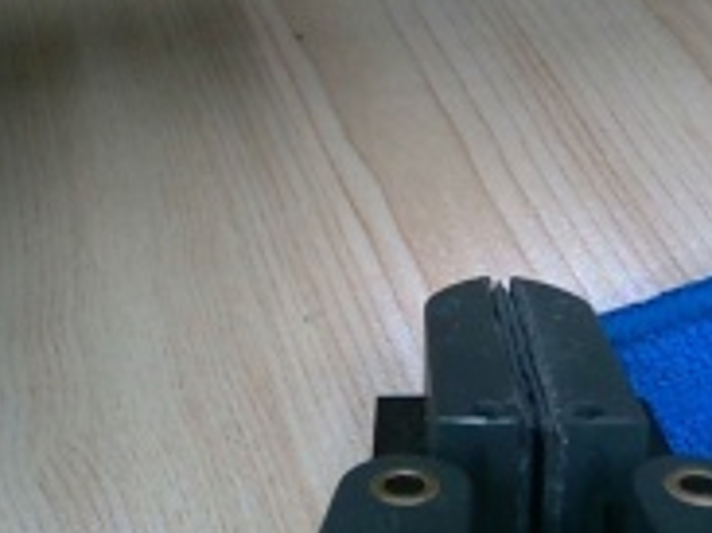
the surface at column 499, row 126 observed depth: 6.2 inches.
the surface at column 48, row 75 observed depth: 7.1 inches.
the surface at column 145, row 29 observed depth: 7.3 inches.
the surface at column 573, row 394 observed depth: 3.2 inches.
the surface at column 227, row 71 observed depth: 6.9 inches.
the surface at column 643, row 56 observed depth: 6.4 inches.
